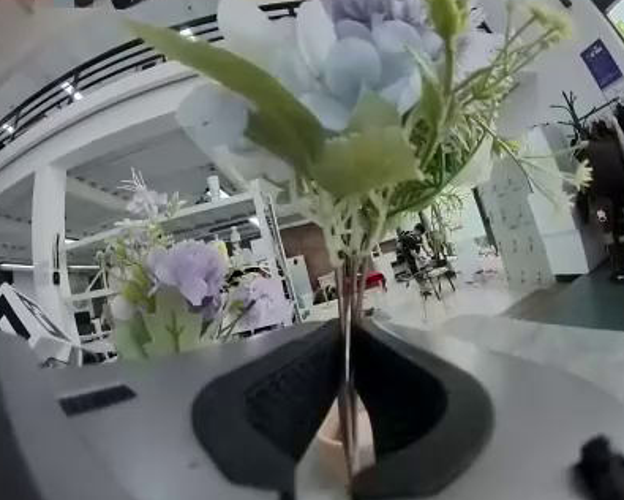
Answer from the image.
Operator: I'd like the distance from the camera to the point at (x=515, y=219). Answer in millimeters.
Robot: approximately 2413 millimeters
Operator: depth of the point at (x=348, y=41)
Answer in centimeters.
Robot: approximately 6.8 centimeters
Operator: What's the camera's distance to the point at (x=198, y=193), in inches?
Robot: approximately 133.1 inches
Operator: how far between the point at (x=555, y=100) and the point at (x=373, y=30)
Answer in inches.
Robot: approximately 132.2 inches
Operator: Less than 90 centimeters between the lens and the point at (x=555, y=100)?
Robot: no
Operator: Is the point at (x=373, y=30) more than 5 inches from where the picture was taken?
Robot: no
